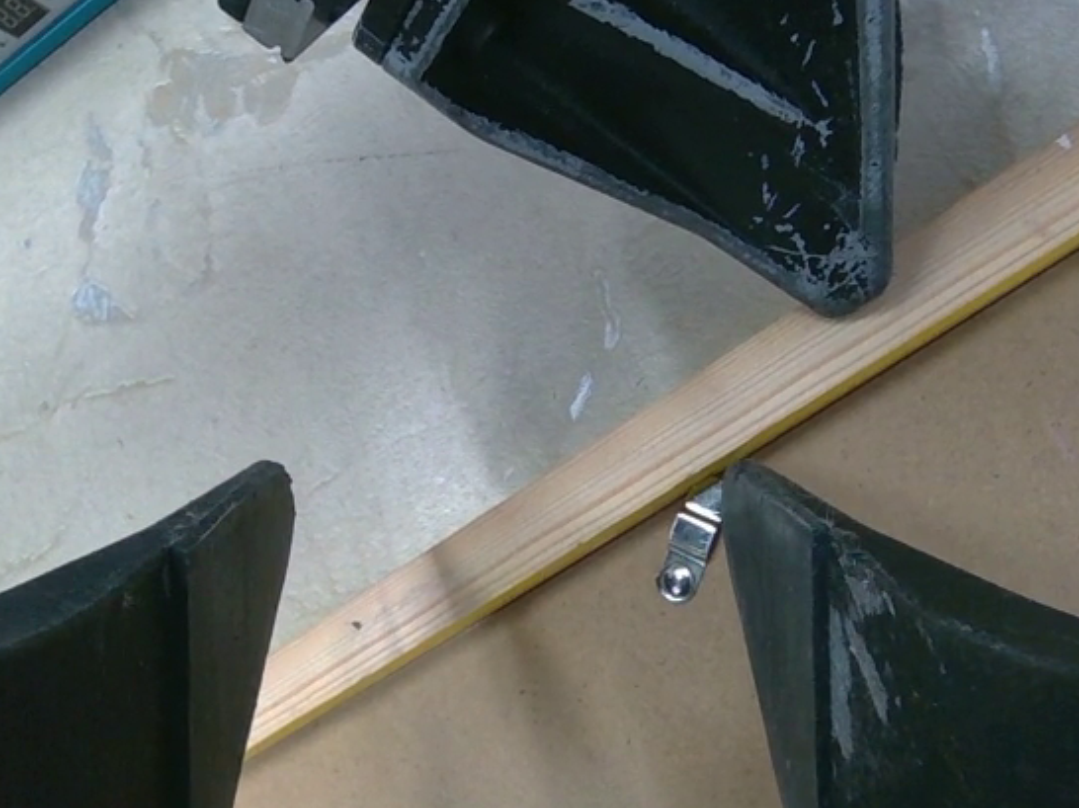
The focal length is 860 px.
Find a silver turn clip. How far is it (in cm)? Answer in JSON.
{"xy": [694, 532], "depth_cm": 15.6}
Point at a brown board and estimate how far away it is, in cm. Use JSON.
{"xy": [1062, 453], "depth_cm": 13.3}
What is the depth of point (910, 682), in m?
0.08
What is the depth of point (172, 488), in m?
0.23
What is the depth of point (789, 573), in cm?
11.5
